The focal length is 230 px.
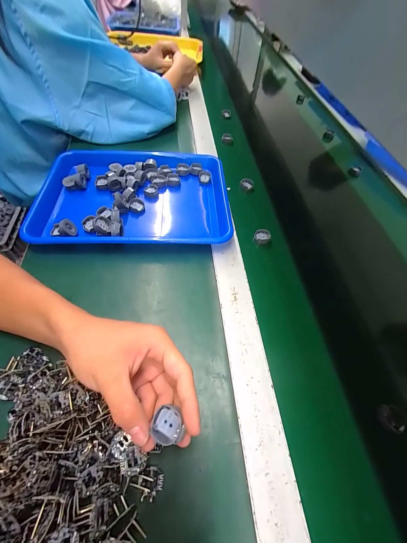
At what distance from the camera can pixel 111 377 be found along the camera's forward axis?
17.7 cm

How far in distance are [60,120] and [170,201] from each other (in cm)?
32.3

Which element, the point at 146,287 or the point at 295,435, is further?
the point at 295,435

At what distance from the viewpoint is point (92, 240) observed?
13.90 inches

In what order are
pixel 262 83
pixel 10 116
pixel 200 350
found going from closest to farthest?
pixel 200 350
pixel 10 116
pixel 262 83

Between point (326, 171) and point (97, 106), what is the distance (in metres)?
1.088

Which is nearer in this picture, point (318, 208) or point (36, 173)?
point (36, 173)

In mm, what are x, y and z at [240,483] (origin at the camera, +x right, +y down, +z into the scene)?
(37, 211, 230)

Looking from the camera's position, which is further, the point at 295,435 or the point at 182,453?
the point at 295,435

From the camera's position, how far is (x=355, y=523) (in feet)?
1.664

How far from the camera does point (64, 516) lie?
0.190 meters

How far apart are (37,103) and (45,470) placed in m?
0.638

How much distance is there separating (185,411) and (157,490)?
11.5 centimetres

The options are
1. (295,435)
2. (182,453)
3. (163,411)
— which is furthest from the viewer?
(295,435)

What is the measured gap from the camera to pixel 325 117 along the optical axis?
993 millimetres

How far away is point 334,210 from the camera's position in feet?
4.194

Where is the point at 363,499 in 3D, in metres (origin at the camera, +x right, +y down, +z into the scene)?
(0.370, 0.528, 0.534)

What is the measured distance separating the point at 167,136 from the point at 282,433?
659 millimetres

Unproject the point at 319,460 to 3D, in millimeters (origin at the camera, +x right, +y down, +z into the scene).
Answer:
(312, 509, 619)

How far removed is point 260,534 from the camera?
210 millimetres

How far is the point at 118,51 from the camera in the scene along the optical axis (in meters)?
0.470

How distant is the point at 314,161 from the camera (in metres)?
1.162

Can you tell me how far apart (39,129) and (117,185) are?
0.253 metres
